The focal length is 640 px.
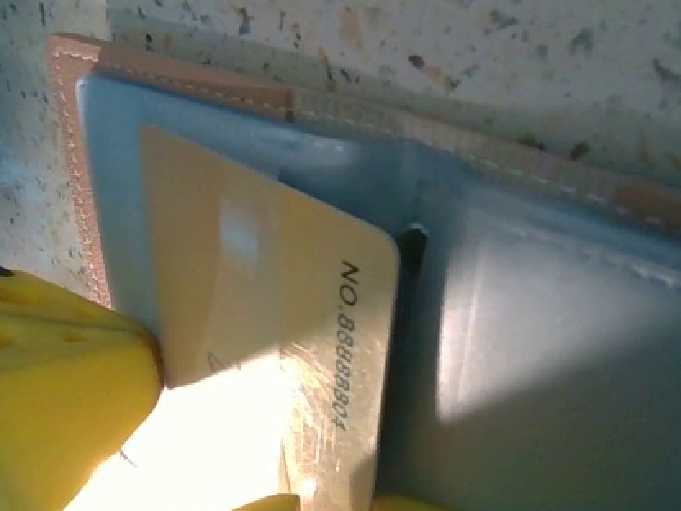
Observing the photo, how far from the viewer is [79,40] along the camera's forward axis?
0.118 m

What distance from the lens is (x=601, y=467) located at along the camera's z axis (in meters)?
0.065

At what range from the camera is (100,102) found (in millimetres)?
106

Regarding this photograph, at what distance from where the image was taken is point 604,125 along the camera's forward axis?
0.212 ft

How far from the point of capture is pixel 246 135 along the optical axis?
0.085 m

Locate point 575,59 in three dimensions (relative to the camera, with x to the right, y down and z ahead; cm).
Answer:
(2.3, -1.9, 6.5)

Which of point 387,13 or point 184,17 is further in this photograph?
point 184,17

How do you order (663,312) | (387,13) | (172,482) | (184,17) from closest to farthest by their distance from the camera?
(663,312) → (387,13) → (184,17) → (172,482)

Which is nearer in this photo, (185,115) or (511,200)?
(511,200)

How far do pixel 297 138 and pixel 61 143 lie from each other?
8.1cm

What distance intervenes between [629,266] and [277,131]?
0.146ft

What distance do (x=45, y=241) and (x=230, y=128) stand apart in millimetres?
96

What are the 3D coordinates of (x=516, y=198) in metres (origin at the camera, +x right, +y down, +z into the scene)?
(0.017, -0.005, 0.064)

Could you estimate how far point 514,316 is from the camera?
67 millimetres

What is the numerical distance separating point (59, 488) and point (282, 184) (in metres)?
0.065

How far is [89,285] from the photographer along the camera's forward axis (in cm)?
15.2

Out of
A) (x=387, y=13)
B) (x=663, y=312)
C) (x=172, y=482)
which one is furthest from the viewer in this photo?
(x=172, y=482)

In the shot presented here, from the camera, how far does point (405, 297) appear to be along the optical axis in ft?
0.250

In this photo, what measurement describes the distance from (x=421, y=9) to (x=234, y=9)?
3.2 cm

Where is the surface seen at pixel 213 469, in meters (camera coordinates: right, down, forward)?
(-0.025, 0.043, 0.125)

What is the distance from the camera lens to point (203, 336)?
0.108 meters
